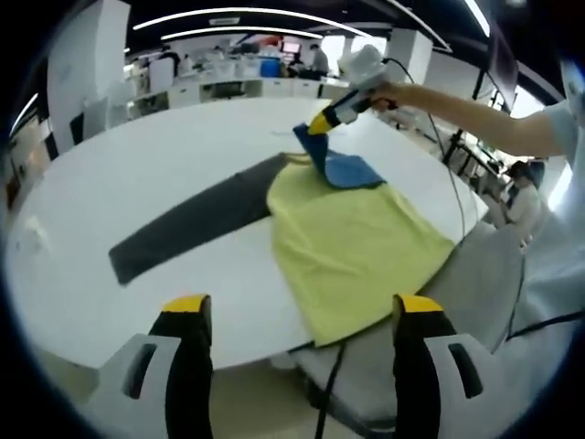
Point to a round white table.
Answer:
(137, 155)

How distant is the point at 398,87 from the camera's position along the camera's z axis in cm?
25.5

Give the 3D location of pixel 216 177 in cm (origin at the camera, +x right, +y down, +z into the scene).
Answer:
(-19.0, -8.2, 40.2)

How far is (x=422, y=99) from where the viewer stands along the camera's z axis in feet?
0.830

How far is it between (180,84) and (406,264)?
2.644 metres

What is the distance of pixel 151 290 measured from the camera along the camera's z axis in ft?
0.668

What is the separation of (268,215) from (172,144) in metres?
0.458

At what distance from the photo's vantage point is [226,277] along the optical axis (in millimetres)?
248

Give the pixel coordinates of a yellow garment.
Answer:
(352, 248)

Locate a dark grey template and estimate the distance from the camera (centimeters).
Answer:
(196, 224), 30.3 centimeters

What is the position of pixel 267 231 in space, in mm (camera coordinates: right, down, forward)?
(-55, 28, 317)

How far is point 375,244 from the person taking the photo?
12.92 inches

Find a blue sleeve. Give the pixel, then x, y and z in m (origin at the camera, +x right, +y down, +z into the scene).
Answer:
[343, 165], at (0.116, -0.134, 0.507)

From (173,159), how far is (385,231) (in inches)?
21.96

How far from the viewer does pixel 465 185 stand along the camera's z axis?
633 mm

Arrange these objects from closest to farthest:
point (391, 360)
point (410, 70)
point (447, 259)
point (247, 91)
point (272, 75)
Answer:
point (391, 360)
point (447, 259)
point (272, 75)
point (247, 91)
point (410, 70)

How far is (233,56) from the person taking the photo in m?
3.725

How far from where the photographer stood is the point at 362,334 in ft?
0.700

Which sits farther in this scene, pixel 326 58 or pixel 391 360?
pixel 326 58

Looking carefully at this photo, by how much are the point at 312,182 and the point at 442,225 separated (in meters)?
0.354

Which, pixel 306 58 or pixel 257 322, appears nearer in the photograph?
pixel 257 322
